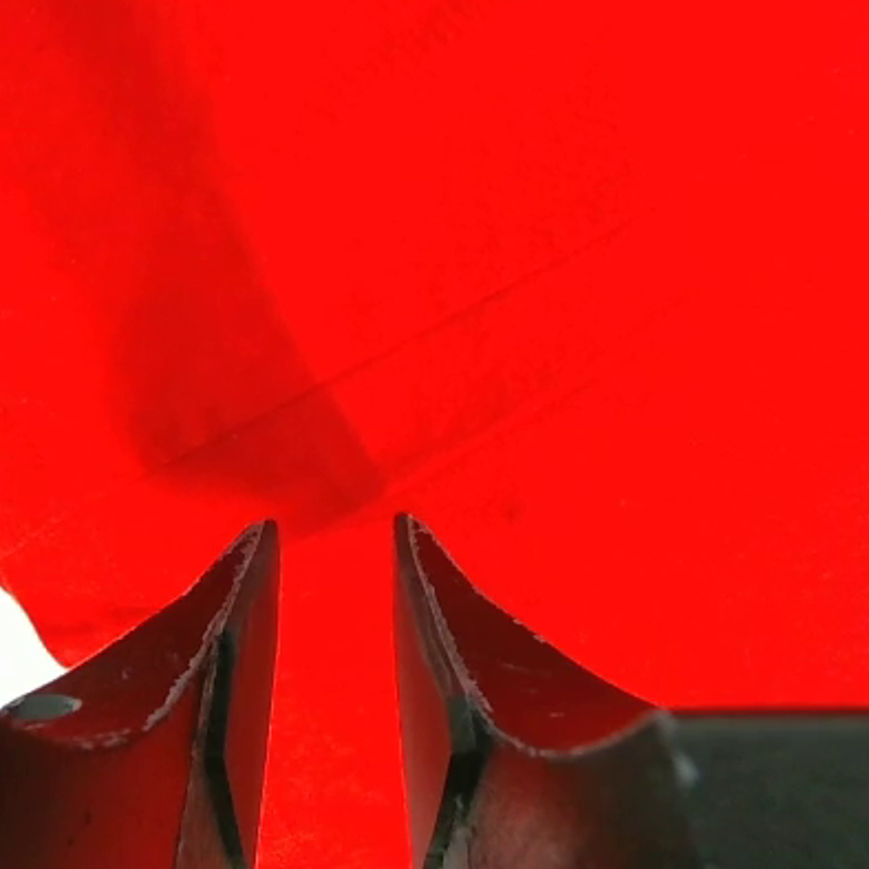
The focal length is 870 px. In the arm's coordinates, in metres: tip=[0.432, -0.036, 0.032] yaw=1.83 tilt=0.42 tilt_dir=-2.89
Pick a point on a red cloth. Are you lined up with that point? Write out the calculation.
Red cloth: pixel (585, 230)
Going straight down, the gripper lands at: (332, 488)
Offset right in the picture ≈ 0.042 m
Offset up in the picture ≈ 0.049 m
Picture right, in the arm's axes = (cos(yaw), sin(yaw)) = (cos(1.83), sin(1.83)) = (-0.256, 0.967)
Picture up, in the arm's axes = (-sin(yaw), cos(yaw)) = (-0.967, -0.256)
Move = offset right × picture right + offset up × picture up = 0.042 × (-0.256, 0.967) + 0.049 × (-0.967, -0.256) = (-0.058, 0.028) m
Target = tip + move = (0.432, -0.036) + (-0.058, 0.028) = (0.374, -0.008) m
Distance to move = √((-0.058)² + 0.028²) = 0.064 m
Lined up (within 0.02 m)? 0.064 ≥ 0.02, so no
